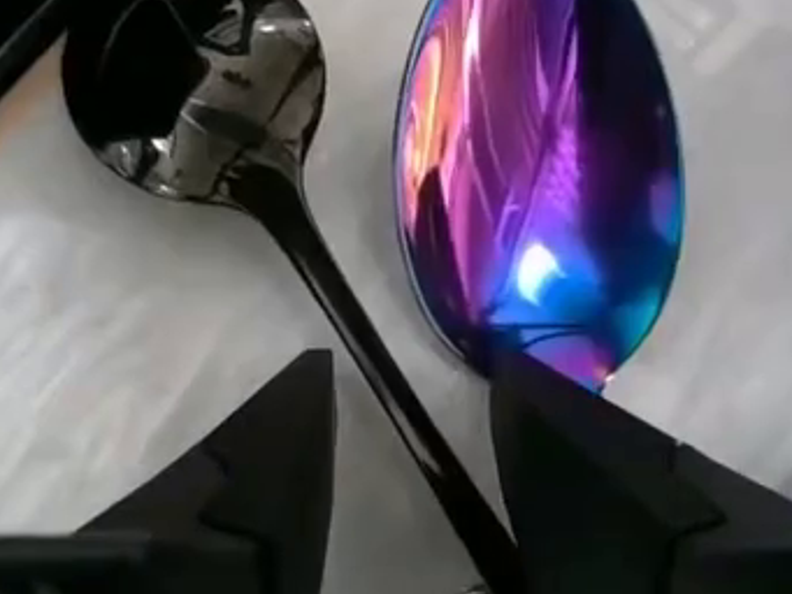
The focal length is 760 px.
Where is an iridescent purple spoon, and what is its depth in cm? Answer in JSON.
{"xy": [535, 135], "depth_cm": 10.0}
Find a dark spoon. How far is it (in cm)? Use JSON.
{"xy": [196, 68], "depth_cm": 10.6}
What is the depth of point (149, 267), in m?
0.112
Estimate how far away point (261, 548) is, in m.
0.060
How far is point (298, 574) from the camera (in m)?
0.078
